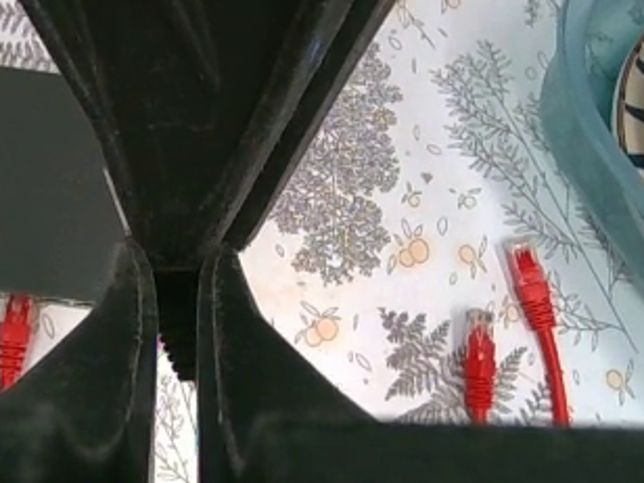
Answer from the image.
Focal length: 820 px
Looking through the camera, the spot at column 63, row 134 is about 0.346 m away.
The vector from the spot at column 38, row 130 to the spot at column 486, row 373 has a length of 0.224 m.
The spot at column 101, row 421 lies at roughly 0.073 m from the camera.
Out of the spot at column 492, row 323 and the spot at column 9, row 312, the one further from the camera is the spot at column 492, row 323.
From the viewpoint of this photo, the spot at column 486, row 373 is 0.384 m away.
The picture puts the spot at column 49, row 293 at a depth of 0.329 m.
